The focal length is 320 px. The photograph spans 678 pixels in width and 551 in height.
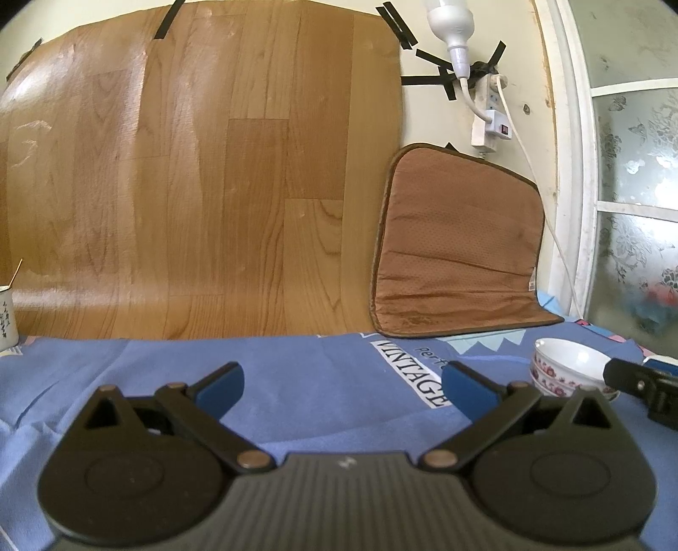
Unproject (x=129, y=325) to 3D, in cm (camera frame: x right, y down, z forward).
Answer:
(-31.9, 5.1, 38.1)

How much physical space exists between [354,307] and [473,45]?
58.1 cm

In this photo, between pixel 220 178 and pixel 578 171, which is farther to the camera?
pixel 578 171

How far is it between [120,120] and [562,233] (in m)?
0.880

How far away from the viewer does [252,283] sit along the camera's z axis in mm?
456

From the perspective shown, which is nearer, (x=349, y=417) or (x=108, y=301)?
(x=349, y=417)

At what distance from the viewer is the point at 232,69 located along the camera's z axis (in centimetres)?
36.2

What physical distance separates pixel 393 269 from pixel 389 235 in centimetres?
5.5

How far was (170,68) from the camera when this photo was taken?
13.15 inches

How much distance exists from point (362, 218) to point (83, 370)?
0.439m

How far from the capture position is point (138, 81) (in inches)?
12.73

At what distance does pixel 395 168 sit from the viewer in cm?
46.2

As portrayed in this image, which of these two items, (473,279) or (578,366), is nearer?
(578,366)

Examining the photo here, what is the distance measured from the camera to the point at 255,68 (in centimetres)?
37.1

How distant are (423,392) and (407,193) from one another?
31.6 centimetres

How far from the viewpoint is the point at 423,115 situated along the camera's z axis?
18.31 inches

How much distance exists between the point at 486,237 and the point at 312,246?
1.008 ft

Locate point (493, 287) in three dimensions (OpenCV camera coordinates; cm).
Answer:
(27.7, -0.7, 55.0)

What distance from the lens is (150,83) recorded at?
33.2 centimetres

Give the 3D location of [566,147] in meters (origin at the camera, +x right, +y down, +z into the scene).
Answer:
(0.499, -0.326, 0.532)

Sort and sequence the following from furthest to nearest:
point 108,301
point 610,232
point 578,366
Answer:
point 610,232
point 108,301
point 578,366

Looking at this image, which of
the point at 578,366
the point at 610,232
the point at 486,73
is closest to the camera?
the point at 578,366

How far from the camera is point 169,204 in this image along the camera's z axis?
1.299 ft
